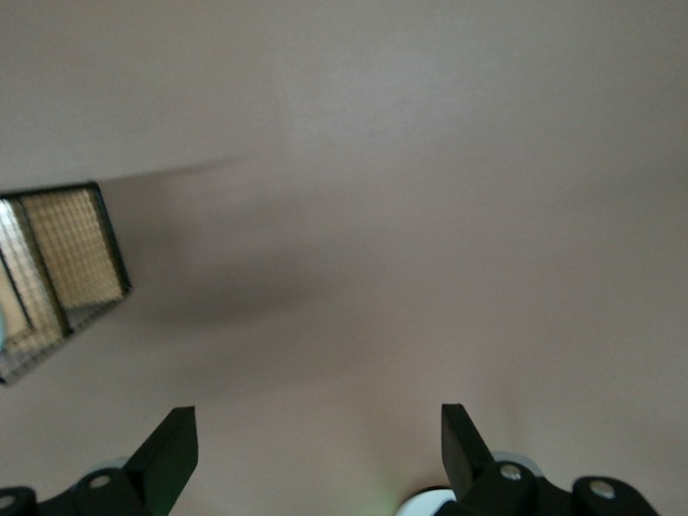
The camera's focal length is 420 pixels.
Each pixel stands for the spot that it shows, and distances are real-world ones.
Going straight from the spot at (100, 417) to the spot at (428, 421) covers 51.7 cm.
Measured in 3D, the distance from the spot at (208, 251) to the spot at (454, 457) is 50.7 cm.
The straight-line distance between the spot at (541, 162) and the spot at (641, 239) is 19.9 cm.
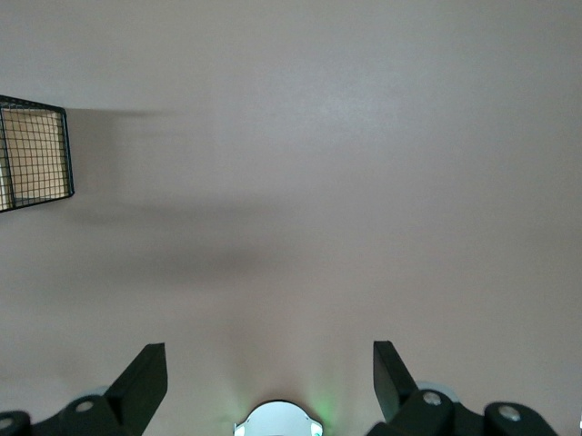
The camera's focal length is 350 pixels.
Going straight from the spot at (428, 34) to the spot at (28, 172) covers 71.0 cm.
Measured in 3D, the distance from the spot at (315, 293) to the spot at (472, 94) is 47.1 cm.
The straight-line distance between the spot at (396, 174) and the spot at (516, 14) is 33.4 cm.
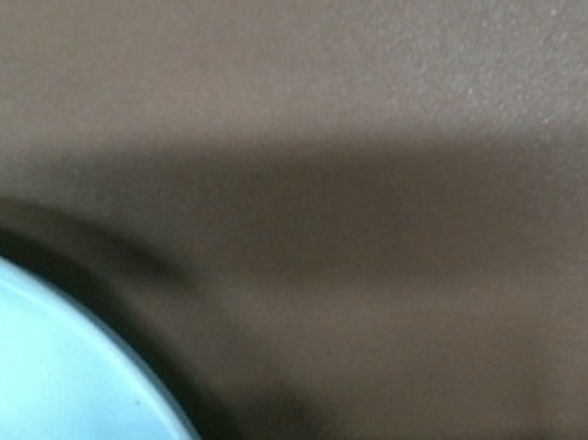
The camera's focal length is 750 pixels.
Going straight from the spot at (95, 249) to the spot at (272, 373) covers 4.6 cm.
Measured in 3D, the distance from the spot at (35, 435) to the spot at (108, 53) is 8.3 cm.
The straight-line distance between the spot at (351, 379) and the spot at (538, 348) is 3.9 cm.
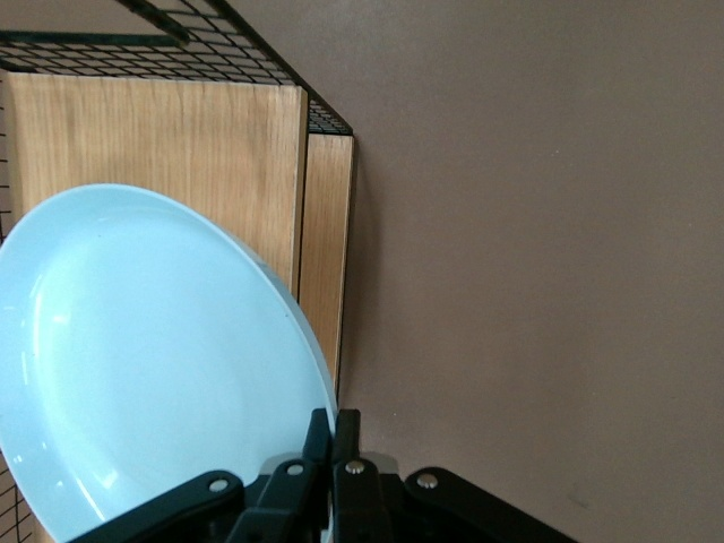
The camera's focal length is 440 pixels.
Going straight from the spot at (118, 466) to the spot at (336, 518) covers 14.6 cm.
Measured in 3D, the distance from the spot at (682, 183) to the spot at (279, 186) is 30.8 cm.
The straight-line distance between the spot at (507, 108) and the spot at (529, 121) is 2.0 cm.
